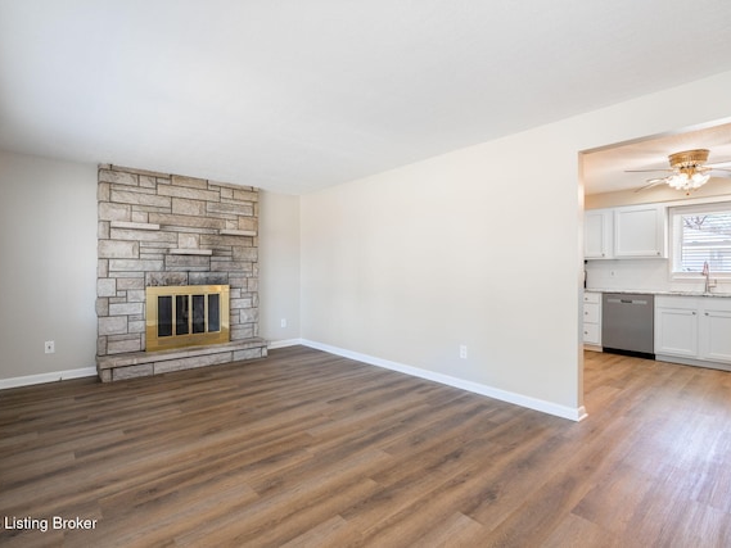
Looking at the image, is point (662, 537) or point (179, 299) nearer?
point (662, 537)

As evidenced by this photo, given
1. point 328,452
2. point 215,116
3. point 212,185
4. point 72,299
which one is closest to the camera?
point 328,452

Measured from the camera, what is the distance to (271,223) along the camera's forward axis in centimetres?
564

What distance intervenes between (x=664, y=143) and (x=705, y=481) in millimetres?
2811

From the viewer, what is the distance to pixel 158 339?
177 inches

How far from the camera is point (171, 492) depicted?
6.43ft

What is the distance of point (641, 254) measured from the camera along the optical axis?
5.27m

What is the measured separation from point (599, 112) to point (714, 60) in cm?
70

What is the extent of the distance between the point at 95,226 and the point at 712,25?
5318 millimetres

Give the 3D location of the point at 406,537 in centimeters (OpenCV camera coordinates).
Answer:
(18, 115, 163)

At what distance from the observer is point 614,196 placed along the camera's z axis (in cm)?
561

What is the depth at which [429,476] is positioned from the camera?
2.12m

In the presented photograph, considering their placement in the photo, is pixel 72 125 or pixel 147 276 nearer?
pixel 72 125

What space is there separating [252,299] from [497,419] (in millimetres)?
3621

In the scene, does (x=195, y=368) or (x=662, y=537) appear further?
(x=195, y=368)

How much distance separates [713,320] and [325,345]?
4.80m

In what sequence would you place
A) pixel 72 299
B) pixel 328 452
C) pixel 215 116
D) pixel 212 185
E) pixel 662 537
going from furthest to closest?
pixel 212 185
pixel 72 299
pixel 215 116
pixel 328 452
pixel 662 537

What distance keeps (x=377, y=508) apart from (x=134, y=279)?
154 inches

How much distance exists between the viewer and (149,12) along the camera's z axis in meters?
1.70

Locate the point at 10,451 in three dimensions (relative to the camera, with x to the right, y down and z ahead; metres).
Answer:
(-2.27, 1.14, 2.39)

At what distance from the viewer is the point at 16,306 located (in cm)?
377

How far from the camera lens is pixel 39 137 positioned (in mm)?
3316

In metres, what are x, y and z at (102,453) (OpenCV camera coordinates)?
(-1.67, 1.14, 2.37)
